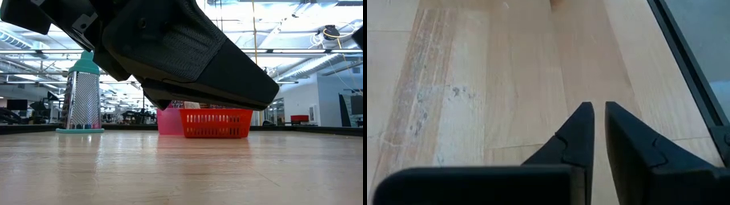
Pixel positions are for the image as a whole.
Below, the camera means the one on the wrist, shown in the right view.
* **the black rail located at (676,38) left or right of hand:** Right.
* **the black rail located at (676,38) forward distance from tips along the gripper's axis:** 5 in.
